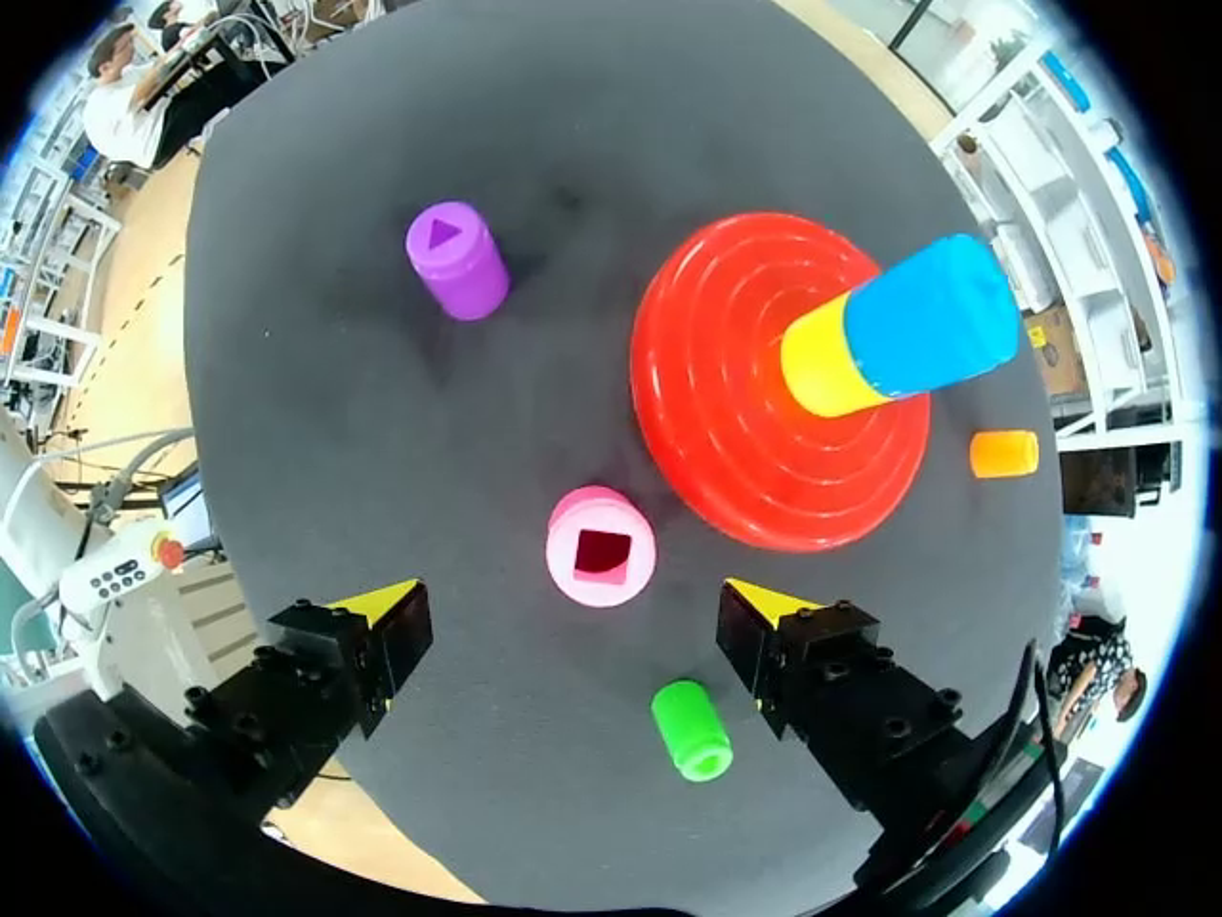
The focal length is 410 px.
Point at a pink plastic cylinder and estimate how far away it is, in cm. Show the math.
Location: (600, 539)
Edges: (547, 546), (655, 546)
Span in pixels = 655 - 547 = 108 px
Physical span ~ 3.4 cm
Distance from the camera = focal length * physical span / span in pixels = 410 * 3.4 / 108 = 12.9 cm
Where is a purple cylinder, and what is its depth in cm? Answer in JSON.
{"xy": [451, 249], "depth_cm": 12.9}
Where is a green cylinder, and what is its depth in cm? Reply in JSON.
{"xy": [684, 715], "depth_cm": 14.5}
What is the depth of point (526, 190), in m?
0.183
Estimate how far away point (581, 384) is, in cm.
17.9
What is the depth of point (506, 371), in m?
0.178
